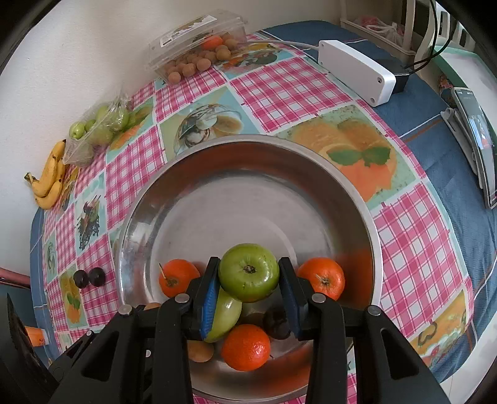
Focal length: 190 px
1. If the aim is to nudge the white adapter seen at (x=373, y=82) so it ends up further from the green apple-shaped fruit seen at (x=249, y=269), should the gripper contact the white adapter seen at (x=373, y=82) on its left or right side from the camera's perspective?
left
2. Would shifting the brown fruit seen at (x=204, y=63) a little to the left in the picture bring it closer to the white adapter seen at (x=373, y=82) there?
no
